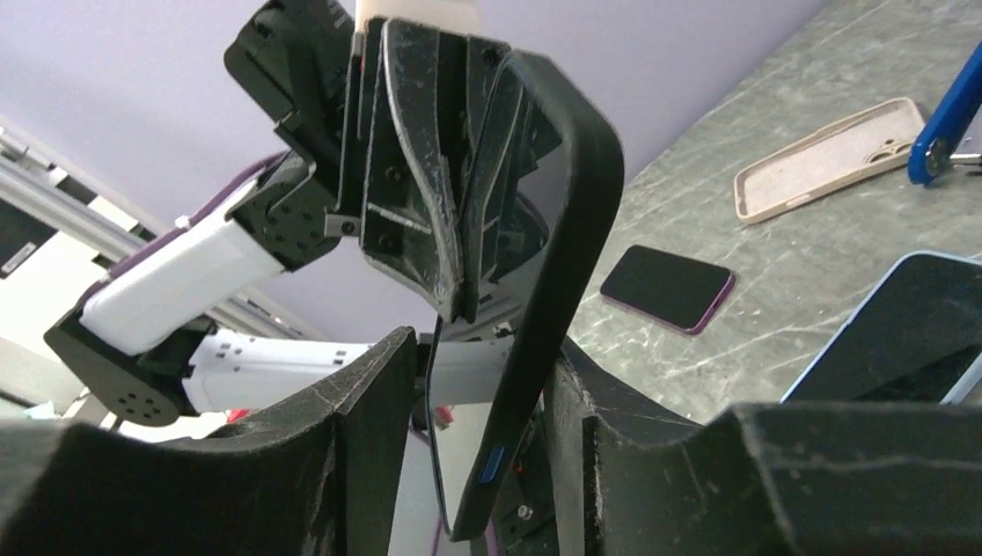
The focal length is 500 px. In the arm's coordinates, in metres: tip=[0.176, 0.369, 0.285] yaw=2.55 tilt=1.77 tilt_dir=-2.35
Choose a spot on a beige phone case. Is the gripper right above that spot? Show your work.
Beige phone case: at (857, 147)
Spot straight below the gripper: below the picture
Error right in the picture: about 0.194 m
Error up in the picture: about 0.311 m
Picture right, in the arm's axes = (cos(yaw), sin(yaw)) = (cos(2.55), sin(2.55)) = (-0.830, 0.558)
Picture up, in the arm's axes = (-sin(yaw), cos(yaw)) = (-0.558, -0.830)
Move = error right * picture right + error up * picture up = 0.194 * (-0.830, 0.558) + 0.311 * (-0.558, -0.830) = (-0.335, -0.150) m
Goal = tip + move = (0.176, 0.369) + (-0.335, -0.150) = (-0.159, 0.219) m
Distance to move = sqrt((-0.335)^2 + (-0.150)^2) = 0.367 m
Lined up (within 0.02 m)? 0.367 >= 0.02, so no
